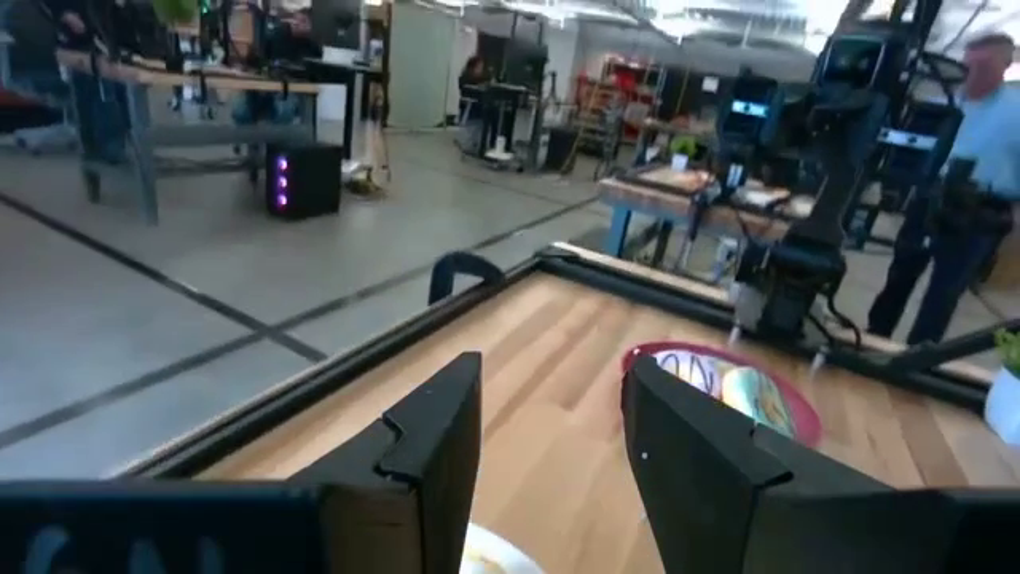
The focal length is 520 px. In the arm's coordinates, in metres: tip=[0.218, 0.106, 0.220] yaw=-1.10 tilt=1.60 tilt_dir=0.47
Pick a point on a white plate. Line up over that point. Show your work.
White plate: at (486, 547)
Going straight down, the gripper lands: below the image
Gap right in the image ≈ 0.003 m
Gap up in the image ≈ 0.159 m
Image right, in the arm's axes = (cos(yaw), sin(yaw)) = (cos(-1.10), sin(-1.10)) = (0.454, -0.891)
Image up, in the arm's axes = (-sin(yaw), cos(yaw)) = (0.891, 0.454)
Move = gap right × image right + gap up × image up = 0.003 × (0.454, -0.891) + 0.159 × (0.891, 0.454) = (0.143, 0.070) m
New position = tip + move = (0.218, 0.106) + (0.143, 0.070) = (0.361, 0.176) m
Distance to move = √(0.143² + 0.070²) = 0.159 m
Lined up before moving (within 0.02 m)? 0.159 ≥ 0.02, so no
